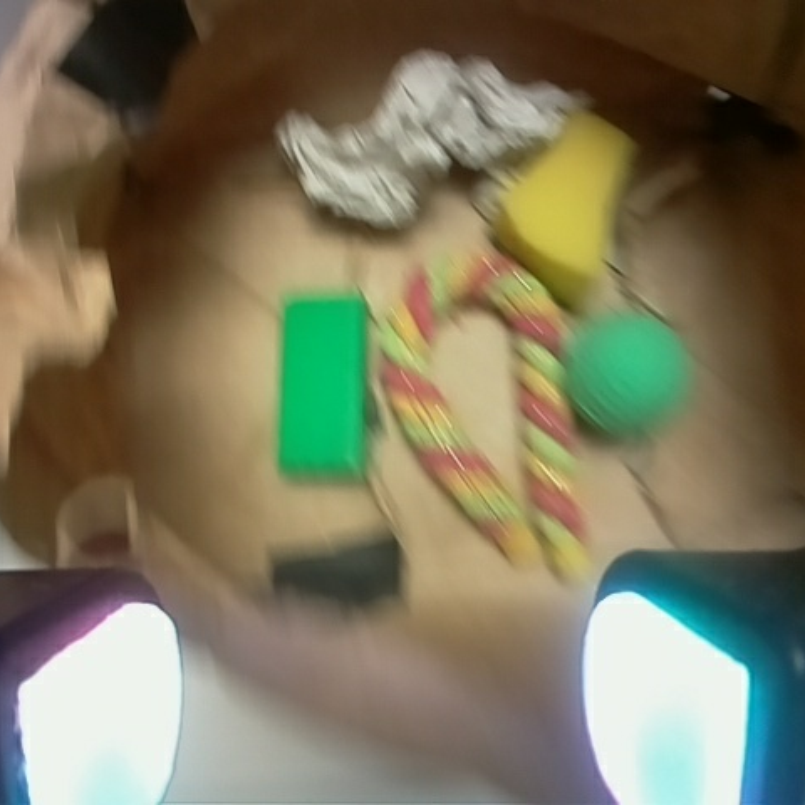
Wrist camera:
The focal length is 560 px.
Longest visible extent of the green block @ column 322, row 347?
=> Approx. 63 millimeters.
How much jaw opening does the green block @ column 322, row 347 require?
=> Approx. 29 millimeters.
